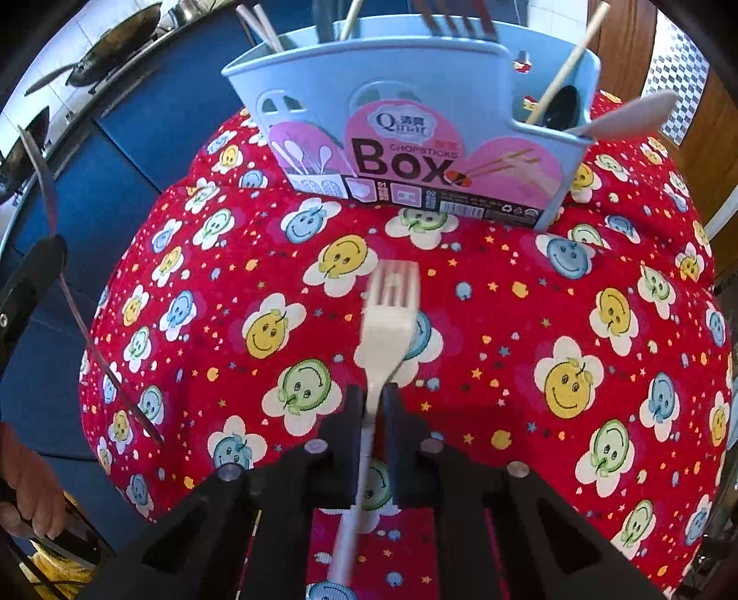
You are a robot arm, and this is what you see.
farther from viewpoint the spot at pixel (x=473, y=468) vs the light plastic fork near (x=386, y=323): the light plastic fork near (x=386, y=323)
viewer distance to the spot at pixel (x=555, y=333): 4.7 inches
camera depth of the spot at pixel (x=342, y=164): 5.7 inches
